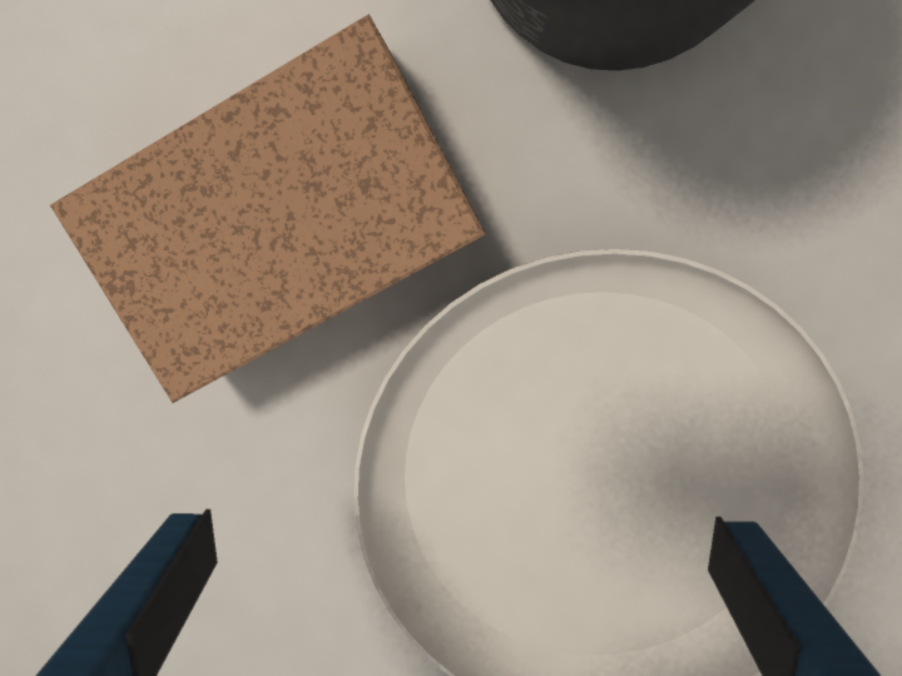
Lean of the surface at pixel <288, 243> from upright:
90 deg
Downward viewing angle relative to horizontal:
79 deg
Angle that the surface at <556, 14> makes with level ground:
90 deg
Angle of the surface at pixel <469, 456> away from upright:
90 deg
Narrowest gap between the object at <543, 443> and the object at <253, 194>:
0.010 m
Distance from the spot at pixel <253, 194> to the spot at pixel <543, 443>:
0.100 m
